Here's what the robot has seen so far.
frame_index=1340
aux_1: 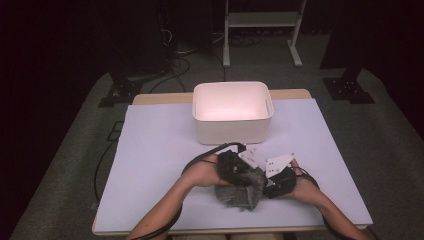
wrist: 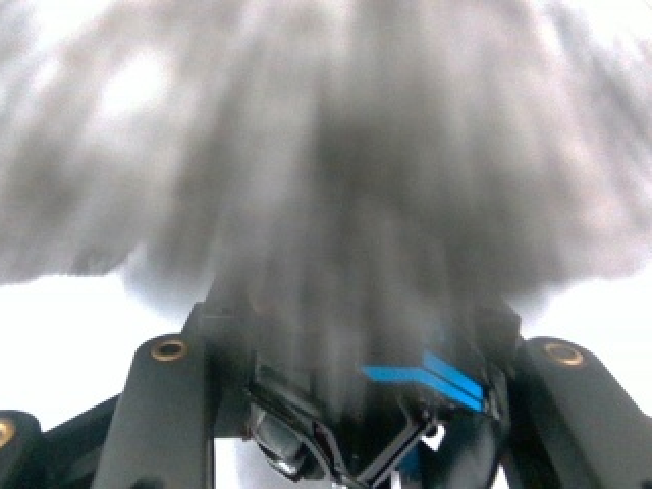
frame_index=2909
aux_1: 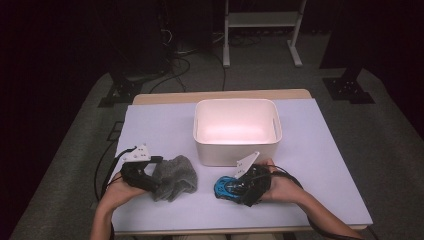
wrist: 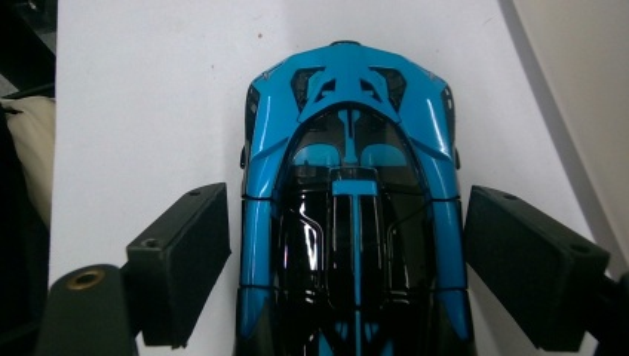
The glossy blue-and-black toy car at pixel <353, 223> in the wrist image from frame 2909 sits 75 mm from the camera.
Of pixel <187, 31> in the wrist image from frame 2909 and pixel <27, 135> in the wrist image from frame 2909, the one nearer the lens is pixel <187, 31> in the wrist image from frame 2909.
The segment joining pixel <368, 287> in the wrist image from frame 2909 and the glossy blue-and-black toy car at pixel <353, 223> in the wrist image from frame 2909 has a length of 14 mm.
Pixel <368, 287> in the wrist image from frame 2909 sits 70 mm from the camera.
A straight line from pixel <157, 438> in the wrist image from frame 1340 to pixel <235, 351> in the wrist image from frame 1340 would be 25 mm long.
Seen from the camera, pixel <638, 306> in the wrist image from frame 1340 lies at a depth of 137 mm.
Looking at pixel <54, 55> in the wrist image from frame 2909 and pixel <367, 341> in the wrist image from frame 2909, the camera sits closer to pixel <367, 341> in the wrist image from frame 2909.
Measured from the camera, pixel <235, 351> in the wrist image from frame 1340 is 75 mm away.
